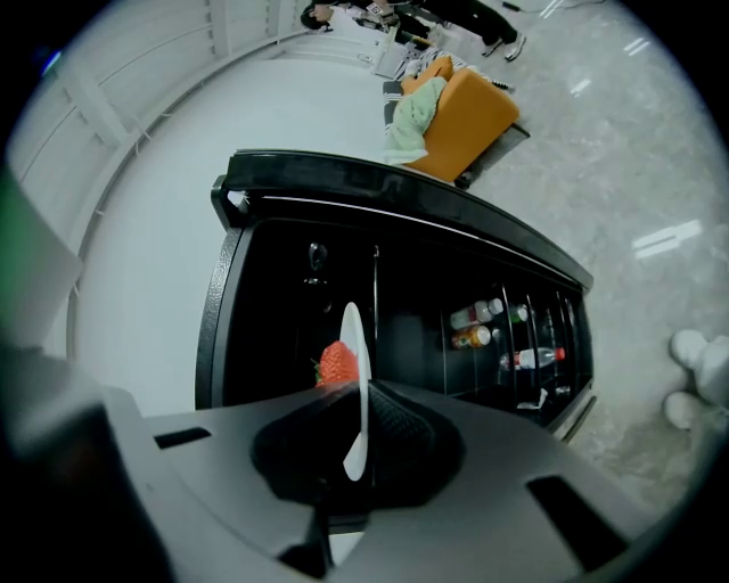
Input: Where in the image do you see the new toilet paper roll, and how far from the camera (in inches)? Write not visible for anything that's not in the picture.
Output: not visible
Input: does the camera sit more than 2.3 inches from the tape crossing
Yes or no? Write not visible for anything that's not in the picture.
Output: not visible
Input: Can you tell me whether the strawberry or the spot at [492, 188] is closer to the camera? Write not visible for anything that's not in the picture.
Output: The strawberry is closer to the camera.
